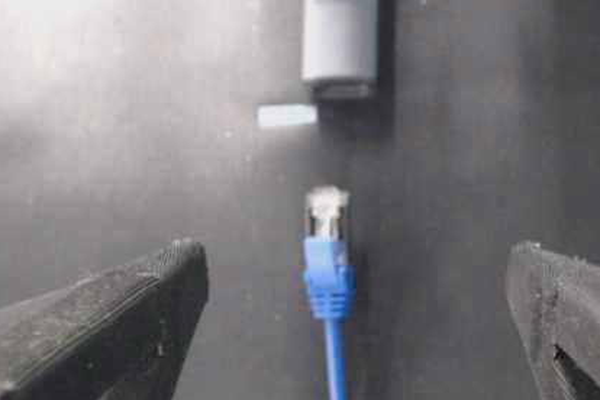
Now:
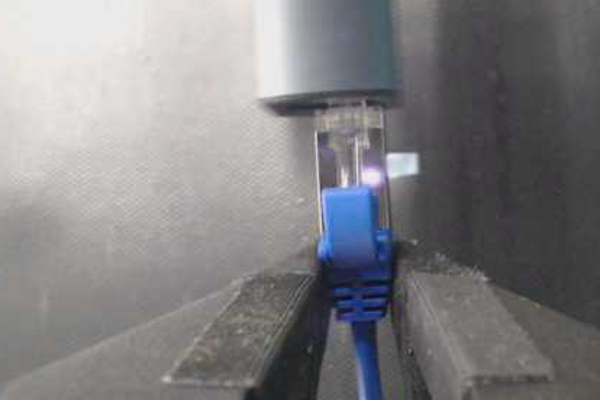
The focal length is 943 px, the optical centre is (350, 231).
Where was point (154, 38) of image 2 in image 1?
out of view
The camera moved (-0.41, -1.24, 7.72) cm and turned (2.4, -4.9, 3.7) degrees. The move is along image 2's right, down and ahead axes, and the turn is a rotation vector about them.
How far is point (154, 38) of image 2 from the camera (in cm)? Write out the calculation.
In image 1: out of view, so can't triangulate
Depth by eye: about 22.6 cm
